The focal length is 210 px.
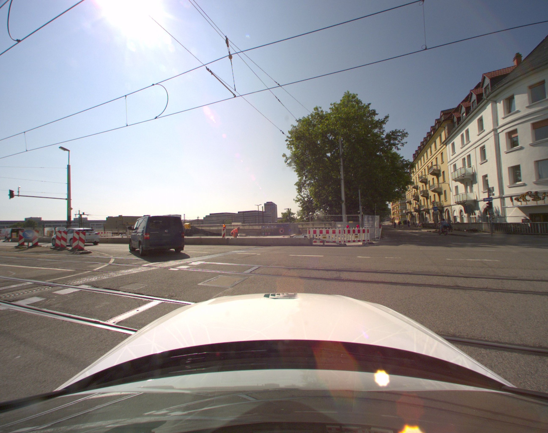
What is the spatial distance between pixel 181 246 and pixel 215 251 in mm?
1717

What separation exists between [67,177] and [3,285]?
3165 cm

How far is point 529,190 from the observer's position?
1872cm

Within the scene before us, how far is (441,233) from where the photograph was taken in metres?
22.0

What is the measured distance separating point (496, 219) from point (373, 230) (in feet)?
59.7

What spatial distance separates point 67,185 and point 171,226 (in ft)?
96.1

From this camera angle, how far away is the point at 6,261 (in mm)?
9026

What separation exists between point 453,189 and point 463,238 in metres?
23.3

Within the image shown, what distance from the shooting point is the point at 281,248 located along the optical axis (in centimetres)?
1143

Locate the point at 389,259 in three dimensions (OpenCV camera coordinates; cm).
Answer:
(412, 159, 753)

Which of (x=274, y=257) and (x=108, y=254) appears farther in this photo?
(x=108, y=254)

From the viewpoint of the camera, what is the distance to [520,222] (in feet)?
63.9

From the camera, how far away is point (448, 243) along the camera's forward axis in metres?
12.6

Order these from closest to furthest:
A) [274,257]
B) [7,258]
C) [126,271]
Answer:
[126,271] < [274,257] < [7,258]

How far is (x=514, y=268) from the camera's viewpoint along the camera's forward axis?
5.70 metres

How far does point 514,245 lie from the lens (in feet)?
36.2

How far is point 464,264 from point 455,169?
35.2 m

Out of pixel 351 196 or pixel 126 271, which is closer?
pixel 126 271

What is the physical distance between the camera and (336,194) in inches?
1084

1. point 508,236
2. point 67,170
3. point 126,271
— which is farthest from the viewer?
point 67,170

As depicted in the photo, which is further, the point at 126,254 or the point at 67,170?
the point at 67,170

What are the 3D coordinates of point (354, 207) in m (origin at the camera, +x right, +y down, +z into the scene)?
(8.88, -0.86, 23.82)

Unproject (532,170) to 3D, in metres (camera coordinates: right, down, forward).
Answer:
(23.00, -3.99, 18.51)
